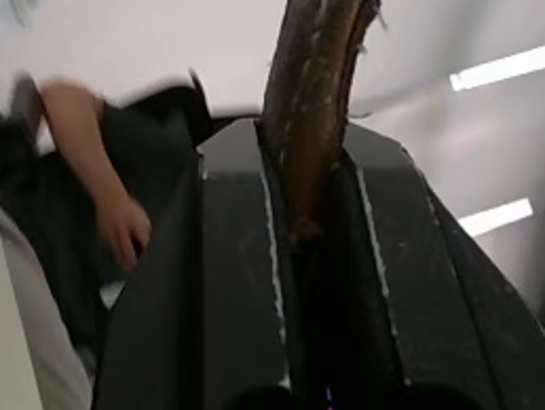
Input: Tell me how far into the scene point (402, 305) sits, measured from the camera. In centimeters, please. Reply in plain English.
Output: The range from the camera to point (402, 305) is 6.8cm.
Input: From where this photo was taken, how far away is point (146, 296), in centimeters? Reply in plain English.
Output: The distance from the camera to point (146, 296) comes out to 7.1cm.
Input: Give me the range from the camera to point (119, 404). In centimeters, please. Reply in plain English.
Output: Measured from the camera, point (119, 404) is 6.5cm away.
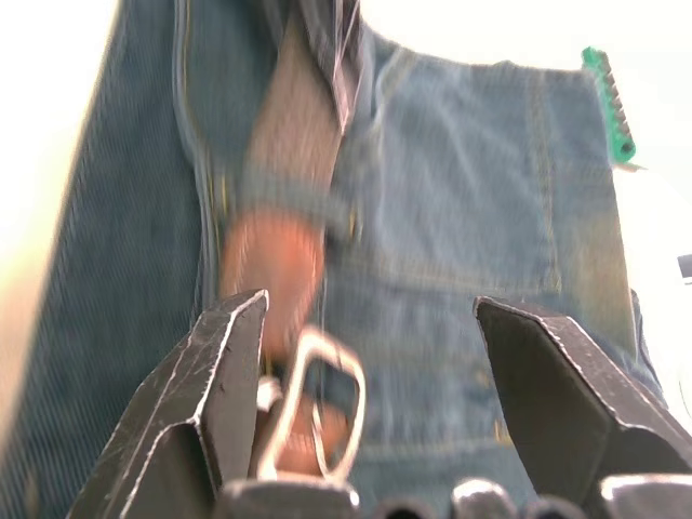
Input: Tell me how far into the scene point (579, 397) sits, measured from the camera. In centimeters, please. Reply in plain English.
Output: The range from the camera to point (579, 397) is 6.4cm.
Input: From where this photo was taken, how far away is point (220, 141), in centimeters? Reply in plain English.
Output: The distance from the camera to point (220, 141) comes out to 14.8cm.
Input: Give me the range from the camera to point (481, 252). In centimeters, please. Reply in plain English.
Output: Measured from the camera, point (481, 252) is 23.2cm away.
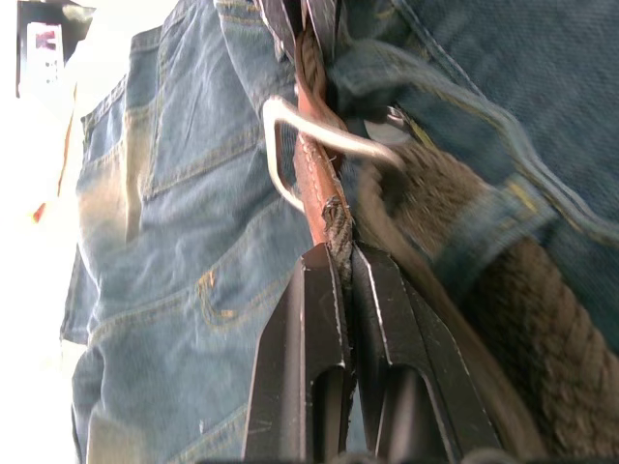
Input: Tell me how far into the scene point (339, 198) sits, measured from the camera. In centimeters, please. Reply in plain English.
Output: The range from the camera to point (339, 198) is 9.1cm.
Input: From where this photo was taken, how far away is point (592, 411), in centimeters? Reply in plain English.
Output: The distance from the camera to point (592, 411) comes out to 7.2cm.
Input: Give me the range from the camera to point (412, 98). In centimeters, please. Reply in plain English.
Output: Measured from the camera, point (412, 98) is 12.3cm away.
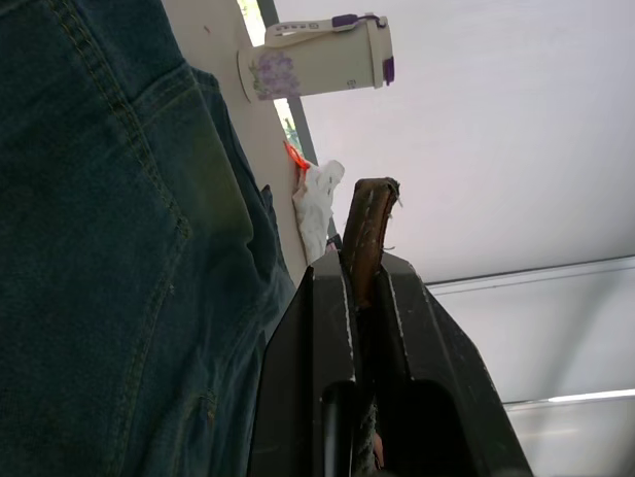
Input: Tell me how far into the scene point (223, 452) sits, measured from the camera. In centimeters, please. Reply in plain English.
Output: The range from the camera to point (223, 452) is 24.3cm.
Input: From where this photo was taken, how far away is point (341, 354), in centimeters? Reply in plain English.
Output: The distance from the camera to point (341, 354) comes out to 6.2cm.
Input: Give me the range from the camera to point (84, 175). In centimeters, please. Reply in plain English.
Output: Measured from the camera, point (84, 175) is 16.7cm away.
